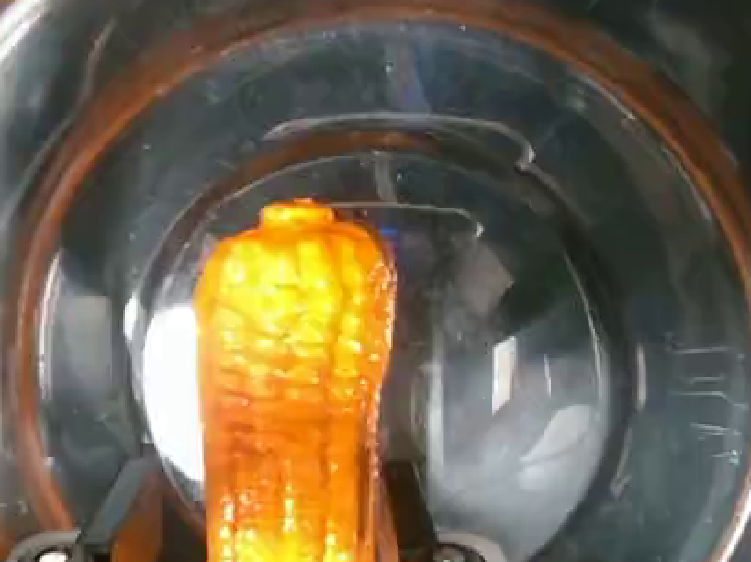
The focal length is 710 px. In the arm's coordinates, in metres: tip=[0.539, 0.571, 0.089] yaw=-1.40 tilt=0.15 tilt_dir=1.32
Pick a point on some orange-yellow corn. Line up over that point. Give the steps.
Orange-yellow corn: pixel (291, 419)
Where the gripper would land: (271, 489)
Error right in the image ≈ 0.006 m
Error up in the image ≈ 0.017 m
Image right, in the arm's axes = (cos(yaw), sin(yaw)) = (cos(-1.40), sin(-1.40)) = (0.170, -0.985)
Image up, in the arm's axes = (-sin(yaw), cos(yaw)) = (0.985, 0.170)
Move = error right × image right + error up × image up = 0.006 × (0.170, -0.985) + 0.017 × (0.985, 0.170) = (0.018, -0.003) m
Target = tip + move = (0.539, 0.571) + (0.018, -0.003) = (0.557, 0.568) m
Distance to move = √(0.018² + (-0.003)²) = 0.018 m
Lined up before the move (within 0.02 m)? 0.018 < 0.02, so yes
